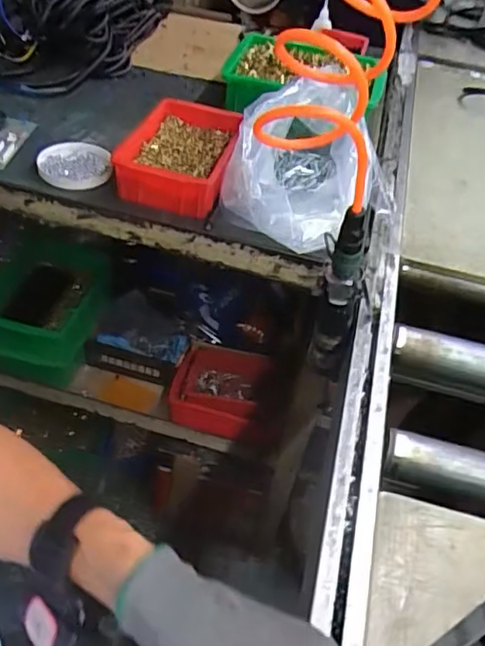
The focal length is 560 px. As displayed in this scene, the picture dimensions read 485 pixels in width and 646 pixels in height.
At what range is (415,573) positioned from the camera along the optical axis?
1.458 feet

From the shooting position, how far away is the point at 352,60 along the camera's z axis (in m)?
0.47

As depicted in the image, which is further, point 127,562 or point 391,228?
point 391,228

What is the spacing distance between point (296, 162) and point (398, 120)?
0.27 m

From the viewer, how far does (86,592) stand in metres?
0.34

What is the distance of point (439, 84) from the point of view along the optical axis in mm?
1159

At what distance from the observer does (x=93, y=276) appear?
1.04m

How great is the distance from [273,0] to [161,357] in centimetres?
153.6

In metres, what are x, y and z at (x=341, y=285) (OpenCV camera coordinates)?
(0.104, -0.040, 0.596)

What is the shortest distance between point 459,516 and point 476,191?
1.836ft

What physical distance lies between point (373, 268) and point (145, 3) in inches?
28.99

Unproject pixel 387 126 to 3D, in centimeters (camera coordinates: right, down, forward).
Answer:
(24.6, -33.4, 96.4)

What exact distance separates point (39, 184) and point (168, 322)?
375 millimetres

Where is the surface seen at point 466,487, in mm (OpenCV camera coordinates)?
(211, 156, 540)

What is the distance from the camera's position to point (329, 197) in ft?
2.40

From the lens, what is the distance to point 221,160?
76.2 cm

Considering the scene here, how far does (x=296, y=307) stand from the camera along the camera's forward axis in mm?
1024

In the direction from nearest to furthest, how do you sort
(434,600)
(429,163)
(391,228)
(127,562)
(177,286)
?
(127,562)
(434,600)
(391,228)
(429,163)
(177,286)

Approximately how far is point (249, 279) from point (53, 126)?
0.41m

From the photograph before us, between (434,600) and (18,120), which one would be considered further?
(18,120)

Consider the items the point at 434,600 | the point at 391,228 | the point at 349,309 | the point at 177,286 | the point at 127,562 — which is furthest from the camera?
the point at 177,286

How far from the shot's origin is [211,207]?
2.345 ft

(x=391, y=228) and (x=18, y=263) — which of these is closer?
(x=391, y=228)
